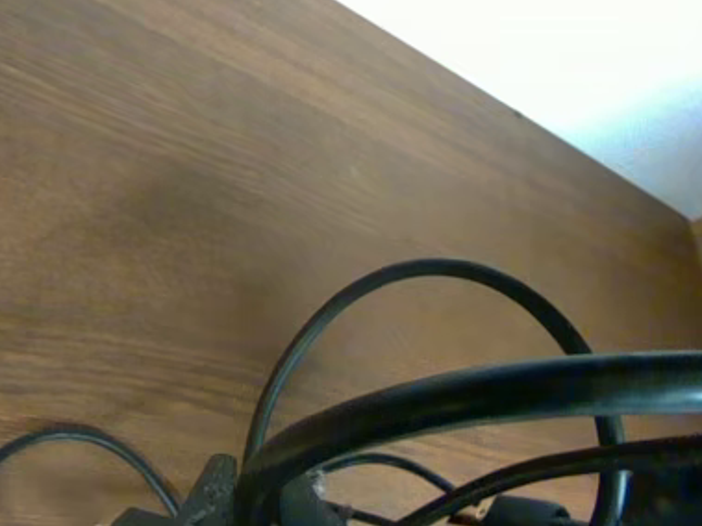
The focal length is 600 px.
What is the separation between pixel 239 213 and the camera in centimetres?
41.7

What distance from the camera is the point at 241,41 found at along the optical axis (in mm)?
484

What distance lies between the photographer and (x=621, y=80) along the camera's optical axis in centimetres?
73.4

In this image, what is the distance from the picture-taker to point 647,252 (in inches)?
34.11

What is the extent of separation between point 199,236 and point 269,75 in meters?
0.175

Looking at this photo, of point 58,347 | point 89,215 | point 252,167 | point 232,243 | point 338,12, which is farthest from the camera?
point 338,12

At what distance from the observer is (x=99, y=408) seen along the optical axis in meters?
0.302

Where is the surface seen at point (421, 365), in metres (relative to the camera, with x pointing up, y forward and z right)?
(-0.081, 0.483, 0.053)

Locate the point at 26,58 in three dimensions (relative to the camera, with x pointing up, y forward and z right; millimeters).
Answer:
(127, 347, -199)

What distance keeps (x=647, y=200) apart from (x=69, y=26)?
2.718ft

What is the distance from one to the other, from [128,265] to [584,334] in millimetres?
504

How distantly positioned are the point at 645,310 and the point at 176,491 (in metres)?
0.662

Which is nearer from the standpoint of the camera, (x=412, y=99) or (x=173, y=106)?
(x=173, y=106)

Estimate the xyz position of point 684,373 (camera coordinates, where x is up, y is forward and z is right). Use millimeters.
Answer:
(-11, 66, 34)

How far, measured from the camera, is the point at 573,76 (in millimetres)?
721

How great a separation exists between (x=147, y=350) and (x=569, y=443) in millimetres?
416

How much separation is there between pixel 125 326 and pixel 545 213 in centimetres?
52.5

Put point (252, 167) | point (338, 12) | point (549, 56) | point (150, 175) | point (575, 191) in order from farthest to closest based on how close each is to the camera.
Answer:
1. point (575, 191)
2. point (549, 56)
3. point (338, 12)
4. point (252, 167)
5. point (150, 175)

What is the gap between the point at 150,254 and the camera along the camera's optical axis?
358mm

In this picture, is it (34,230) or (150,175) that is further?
(150,175)

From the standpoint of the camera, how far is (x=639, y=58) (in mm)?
703

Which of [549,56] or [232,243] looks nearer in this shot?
[232,243]

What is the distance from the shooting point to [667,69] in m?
0.724
